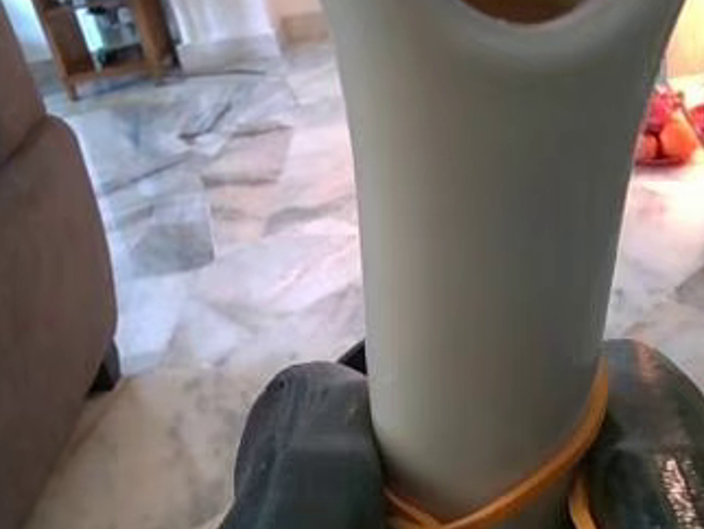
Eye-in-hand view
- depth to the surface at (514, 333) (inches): 2.6
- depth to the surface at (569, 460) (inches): 2.9
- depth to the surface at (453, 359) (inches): 2.7
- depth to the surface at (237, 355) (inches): 61.2
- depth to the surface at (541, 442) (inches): 2.8
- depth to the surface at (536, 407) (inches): 2.8
